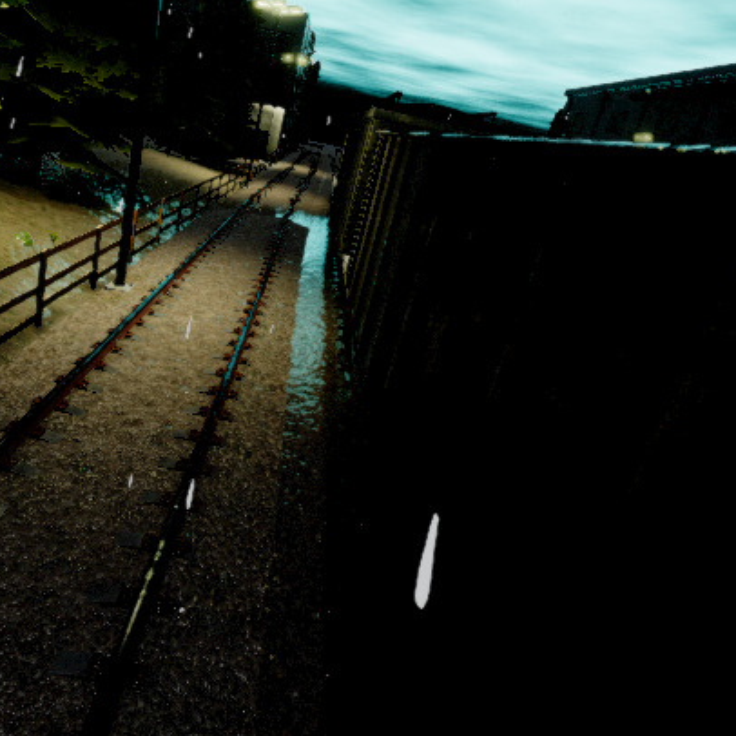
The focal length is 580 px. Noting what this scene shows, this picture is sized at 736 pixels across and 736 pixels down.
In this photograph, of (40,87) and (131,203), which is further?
(40,87)

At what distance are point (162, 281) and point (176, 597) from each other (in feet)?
30.1

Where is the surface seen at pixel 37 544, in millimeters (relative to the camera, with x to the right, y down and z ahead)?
(-3117, 1657, 5194)

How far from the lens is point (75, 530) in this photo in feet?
18.0

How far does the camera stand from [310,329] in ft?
42.1

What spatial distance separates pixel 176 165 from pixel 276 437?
27.4 metres

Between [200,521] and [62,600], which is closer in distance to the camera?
[62,600]

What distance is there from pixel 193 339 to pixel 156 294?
82.7 inches

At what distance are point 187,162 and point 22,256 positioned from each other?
27171 mm

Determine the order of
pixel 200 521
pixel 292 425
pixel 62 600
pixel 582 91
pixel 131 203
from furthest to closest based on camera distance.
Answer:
pixel 582 91, pixel 131 203, pixel 292 425, pixel 200 521, pixel 62 600

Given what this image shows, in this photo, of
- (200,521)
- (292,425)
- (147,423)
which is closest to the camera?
(200,521)

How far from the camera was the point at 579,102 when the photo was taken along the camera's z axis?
255 ft

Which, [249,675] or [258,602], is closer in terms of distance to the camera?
[249,675]

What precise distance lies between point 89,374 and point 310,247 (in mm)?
14038

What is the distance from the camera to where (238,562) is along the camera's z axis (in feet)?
19.3

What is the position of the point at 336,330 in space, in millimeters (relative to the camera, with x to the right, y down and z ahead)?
(-803, -862, 13085)

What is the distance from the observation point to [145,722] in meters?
4.14

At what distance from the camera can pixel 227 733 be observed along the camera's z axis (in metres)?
4.37

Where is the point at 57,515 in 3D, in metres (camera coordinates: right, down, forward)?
(-3.15, 1.49, 5.59)

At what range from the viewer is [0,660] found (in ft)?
13.7

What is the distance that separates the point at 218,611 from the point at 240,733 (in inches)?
41.1

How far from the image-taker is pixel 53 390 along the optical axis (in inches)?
282

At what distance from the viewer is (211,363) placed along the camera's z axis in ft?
32.0
